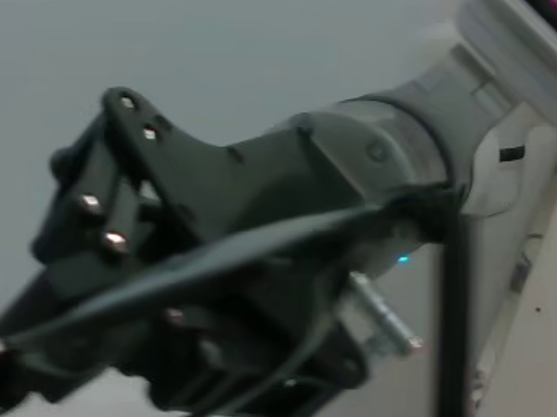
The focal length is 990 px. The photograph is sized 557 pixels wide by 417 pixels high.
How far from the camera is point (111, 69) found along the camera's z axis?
75.1 cm

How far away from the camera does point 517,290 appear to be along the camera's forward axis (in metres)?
1.82

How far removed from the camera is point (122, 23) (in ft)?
2.45

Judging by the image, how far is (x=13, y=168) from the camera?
0.76 m

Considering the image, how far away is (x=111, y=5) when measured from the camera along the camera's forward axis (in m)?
0.75

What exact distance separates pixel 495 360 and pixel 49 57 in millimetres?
1270

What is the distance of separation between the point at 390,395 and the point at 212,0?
34.4 cm

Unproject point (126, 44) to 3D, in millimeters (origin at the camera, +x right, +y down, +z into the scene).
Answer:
(-116, -125, 749)

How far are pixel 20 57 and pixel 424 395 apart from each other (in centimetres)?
41.9

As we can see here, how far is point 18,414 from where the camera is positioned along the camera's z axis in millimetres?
609

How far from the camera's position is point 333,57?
0.74 m

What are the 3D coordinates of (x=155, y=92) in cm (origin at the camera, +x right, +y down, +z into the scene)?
(-9.3, -8.9, 75.0)

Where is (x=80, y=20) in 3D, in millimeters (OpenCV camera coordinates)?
(-151, -145, 750)

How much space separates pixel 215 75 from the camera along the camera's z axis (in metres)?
0.75

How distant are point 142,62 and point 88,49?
0.143 ft

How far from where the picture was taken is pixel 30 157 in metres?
0.76

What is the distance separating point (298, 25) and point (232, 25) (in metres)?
0.05

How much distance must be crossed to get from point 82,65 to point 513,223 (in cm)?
120.7
